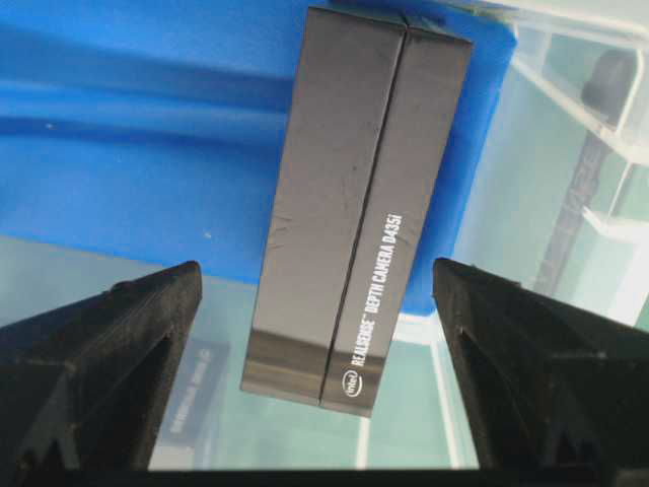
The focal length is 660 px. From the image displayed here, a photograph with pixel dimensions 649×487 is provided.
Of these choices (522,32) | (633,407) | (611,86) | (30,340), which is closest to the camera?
(633,407)

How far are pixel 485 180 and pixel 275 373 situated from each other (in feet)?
0.47

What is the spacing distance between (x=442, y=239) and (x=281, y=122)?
97 millimetres

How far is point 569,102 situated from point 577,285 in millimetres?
81

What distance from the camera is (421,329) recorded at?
0.35m

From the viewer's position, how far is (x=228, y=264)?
343 millimetres

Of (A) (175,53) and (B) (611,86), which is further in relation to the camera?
(A) (175,53)

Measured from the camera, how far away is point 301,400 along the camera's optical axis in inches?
10.24

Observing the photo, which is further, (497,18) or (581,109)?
(497,18)

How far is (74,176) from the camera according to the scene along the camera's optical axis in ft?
1.09

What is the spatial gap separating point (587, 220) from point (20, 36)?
0.27 m

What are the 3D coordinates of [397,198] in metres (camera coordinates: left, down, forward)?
(-0.026, -0.019, 0.228)

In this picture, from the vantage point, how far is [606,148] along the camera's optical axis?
18.5cm

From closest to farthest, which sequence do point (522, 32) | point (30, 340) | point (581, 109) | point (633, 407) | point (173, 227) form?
1. point (633, 407)
2. point (30, 340)
3. point (581, 109)
4. point (522, 32)
5. point (173, 227)

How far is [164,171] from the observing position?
1.075 ft

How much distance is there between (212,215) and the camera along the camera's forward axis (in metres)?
0.33

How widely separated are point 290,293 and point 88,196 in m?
0.15

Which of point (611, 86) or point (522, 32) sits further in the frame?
point (522, 32)

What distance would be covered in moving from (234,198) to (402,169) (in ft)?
0.42

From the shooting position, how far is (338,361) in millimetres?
253

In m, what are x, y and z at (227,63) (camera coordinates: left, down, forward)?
(0.043, -0.088, 0.307)

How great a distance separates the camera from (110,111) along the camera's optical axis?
31.9cm

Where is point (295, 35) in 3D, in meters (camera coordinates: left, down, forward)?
(0.011, -0.099, 0.300)
